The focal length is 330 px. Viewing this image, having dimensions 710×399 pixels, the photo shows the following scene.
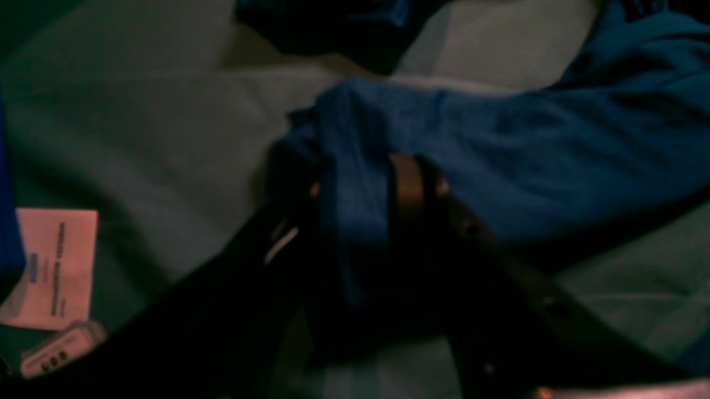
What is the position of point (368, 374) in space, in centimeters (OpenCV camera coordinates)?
(0.8, 10.7, 19.6)

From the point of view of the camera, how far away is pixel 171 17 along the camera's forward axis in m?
0.228

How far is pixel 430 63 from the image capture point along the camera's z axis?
229mm

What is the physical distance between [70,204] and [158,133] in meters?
0.066

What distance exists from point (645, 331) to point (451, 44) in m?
0.239

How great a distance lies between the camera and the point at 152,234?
0.672ft

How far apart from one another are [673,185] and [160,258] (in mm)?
320

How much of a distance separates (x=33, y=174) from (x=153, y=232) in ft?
0.267

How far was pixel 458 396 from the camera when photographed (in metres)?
0.196

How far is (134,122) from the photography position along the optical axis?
0.216m

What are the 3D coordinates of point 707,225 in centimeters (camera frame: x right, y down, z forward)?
(25.6, 1.8, 21.9)

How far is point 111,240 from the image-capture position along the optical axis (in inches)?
8.00

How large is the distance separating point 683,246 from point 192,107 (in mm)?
351

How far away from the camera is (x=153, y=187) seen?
21.0 centimetres

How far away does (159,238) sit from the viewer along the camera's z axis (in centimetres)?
20.5

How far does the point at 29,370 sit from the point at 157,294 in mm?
69

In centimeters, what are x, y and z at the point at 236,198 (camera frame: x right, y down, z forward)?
(-7.4, 0.0, 21.0)

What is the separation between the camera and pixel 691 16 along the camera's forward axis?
0.779 ft
